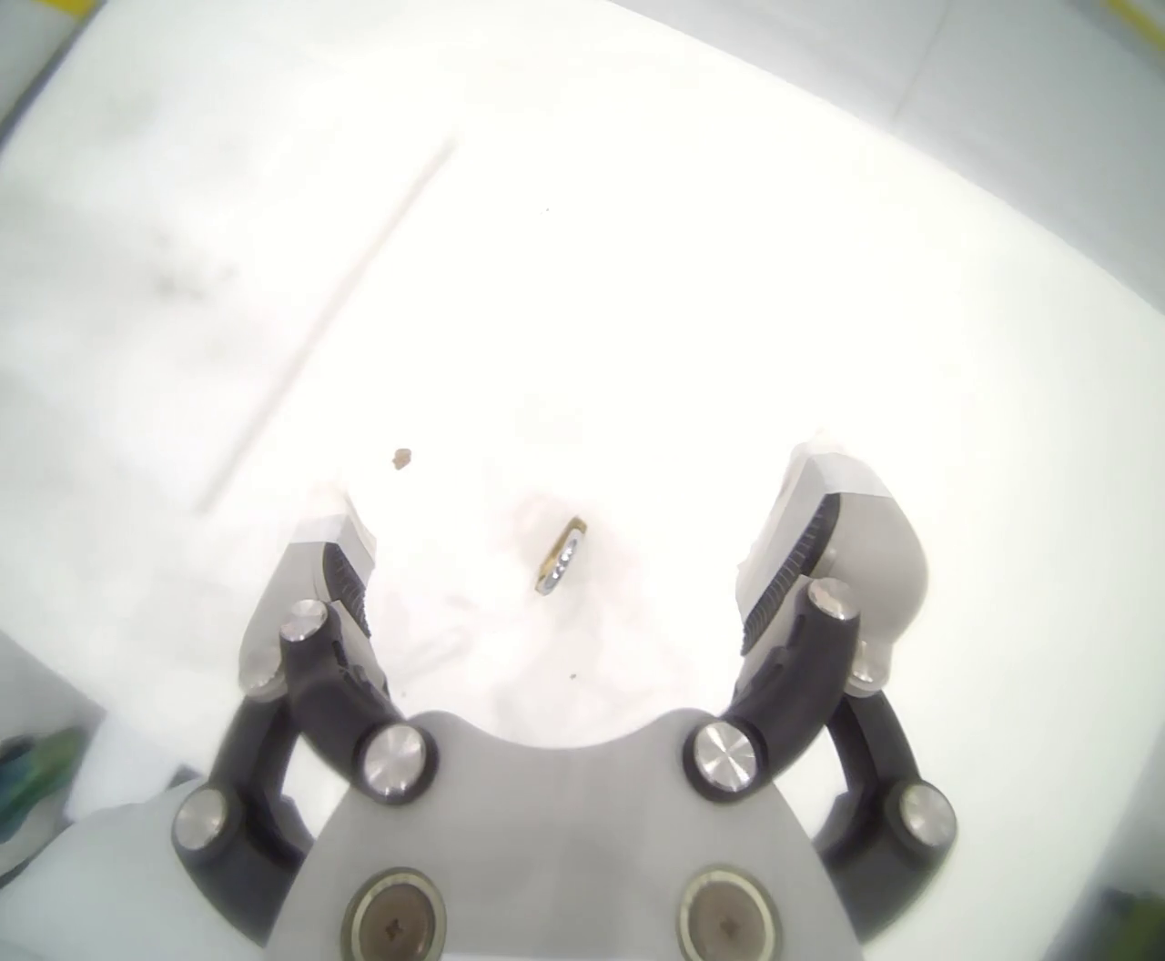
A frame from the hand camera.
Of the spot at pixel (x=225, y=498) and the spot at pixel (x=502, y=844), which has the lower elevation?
spot at pixel (x=225, y=498)
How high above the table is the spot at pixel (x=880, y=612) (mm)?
196
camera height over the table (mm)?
273
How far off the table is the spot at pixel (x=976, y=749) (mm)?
0
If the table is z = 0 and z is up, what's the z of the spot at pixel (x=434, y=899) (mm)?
223
